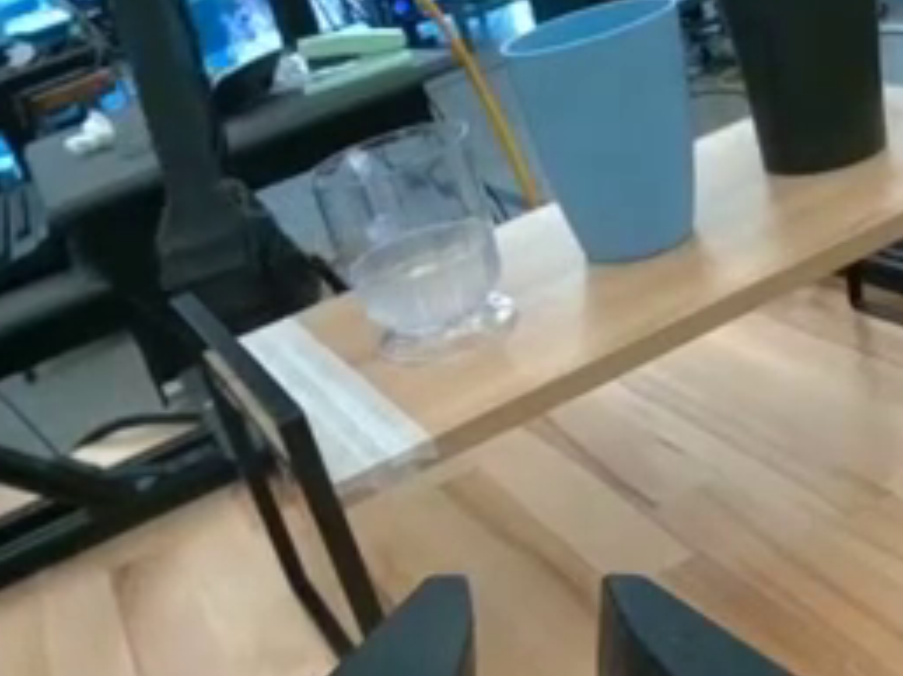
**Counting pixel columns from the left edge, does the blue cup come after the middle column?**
yes

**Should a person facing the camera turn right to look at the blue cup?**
no

